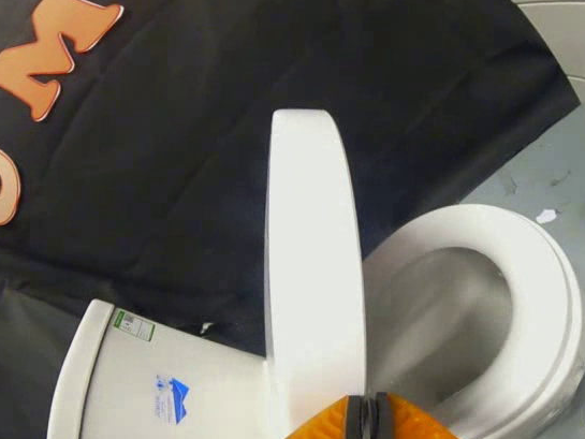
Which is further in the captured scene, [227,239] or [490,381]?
[227,239]

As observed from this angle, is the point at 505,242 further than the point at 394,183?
No

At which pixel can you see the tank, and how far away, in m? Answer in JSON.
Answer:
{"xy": [142, 395], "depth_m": 0.405}

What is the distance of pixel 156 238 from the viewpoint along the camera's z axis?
102.9cm

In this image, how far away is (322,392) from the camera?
0.410ft

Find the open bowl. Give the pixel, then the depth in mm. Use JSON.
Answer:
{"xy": [442, 320], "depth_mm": 491}

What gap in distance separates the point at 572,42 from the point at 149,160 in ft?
3.051

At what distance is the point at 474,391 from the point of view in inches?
10.22

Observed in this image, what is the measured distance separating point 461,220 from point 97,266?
3.649 feet

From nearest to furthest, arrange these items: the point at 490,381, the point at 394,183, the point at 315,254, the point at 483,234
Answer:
the point at 315,254
the point at 490,381
the point at 483,234
the point at 394,183

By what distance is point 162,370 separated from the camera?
18.48 inches

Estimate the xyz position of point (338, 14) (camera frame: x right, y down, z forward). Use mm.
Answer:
(79, -598, 740)

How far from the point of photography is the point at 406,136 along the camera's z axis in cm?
93.5

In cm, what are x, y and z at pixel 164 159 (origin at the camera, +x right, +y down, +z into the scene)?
(-34.7, -18.9, 89.3)

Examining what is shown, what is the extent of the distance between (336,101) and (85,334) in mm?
806

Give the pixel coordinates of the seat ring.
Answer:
(544, 289)

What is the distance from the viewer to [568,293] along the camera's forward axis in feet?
0.792

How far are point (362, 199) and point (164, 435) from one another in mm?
871

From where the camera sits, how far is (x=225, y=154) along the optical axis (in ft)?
2.996

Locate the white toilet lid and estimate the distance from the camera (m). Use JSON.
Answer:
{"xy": [313, 258], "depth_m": 0.140}

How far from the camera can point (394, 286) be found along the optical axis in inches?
19.08
